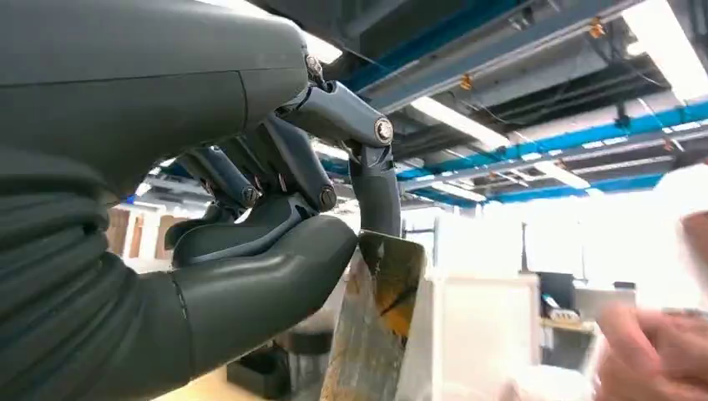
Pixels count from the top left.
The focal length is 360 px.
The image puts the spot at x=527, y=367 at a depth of 47.1 centimetres.
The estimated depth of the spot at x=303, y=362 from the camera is 62.9 centimetres.
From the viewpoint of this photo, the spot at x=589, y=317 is 246.2 centimetres away.
